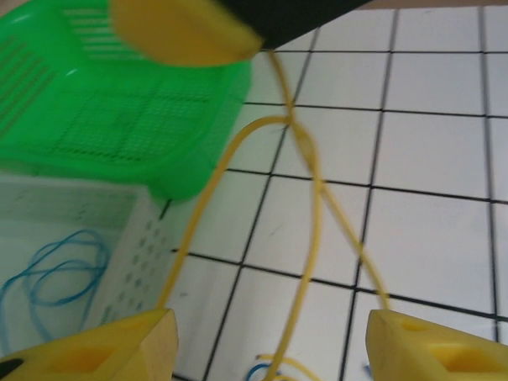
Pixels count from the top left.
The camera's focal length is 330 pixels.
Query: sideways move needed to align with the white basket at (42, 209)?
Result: I'd say 23.3cm left.
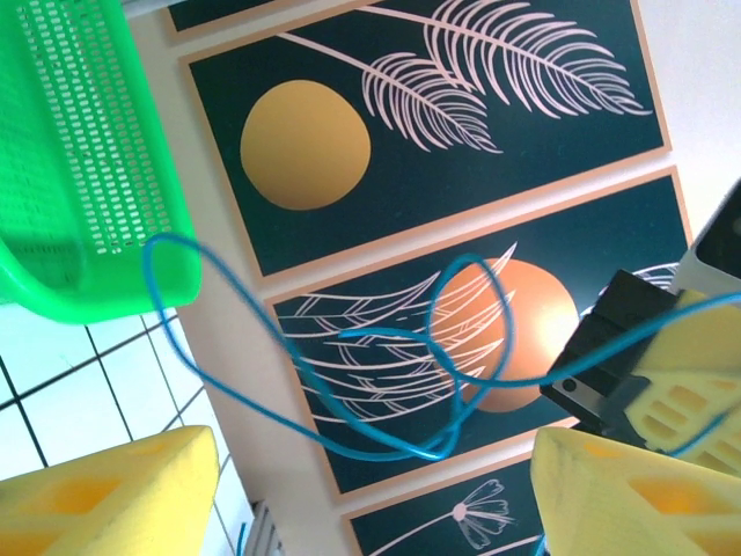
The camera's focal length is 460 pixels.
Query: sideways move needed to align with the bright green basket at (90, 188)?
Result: I'd say 26.2cm left.
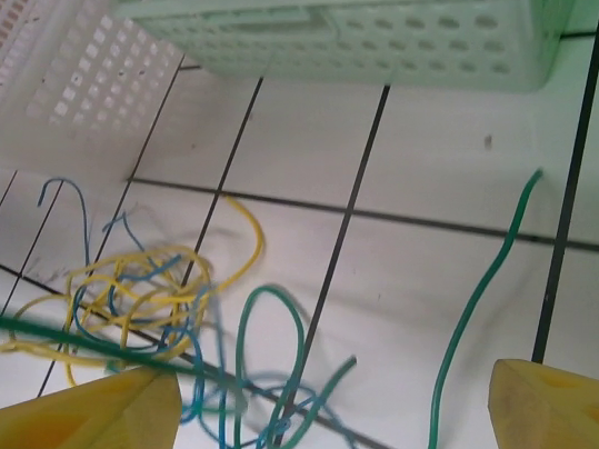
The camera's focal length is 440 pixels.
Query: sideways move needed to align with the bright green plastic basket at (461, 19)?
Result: I'd say 4.9cm right.
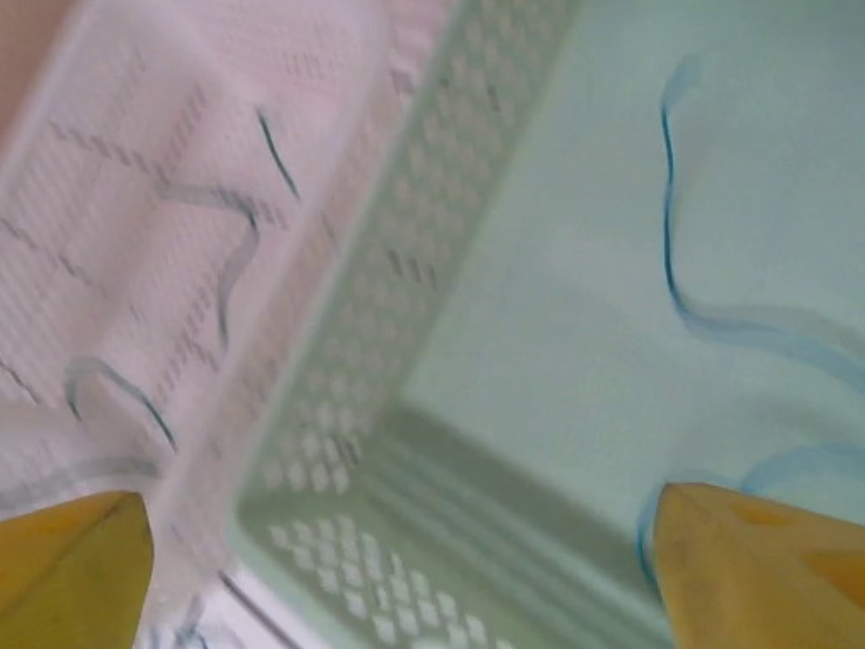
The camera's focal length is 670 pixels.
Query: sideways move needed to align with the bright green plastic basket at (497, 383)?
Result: I'd say 4.9cm right.
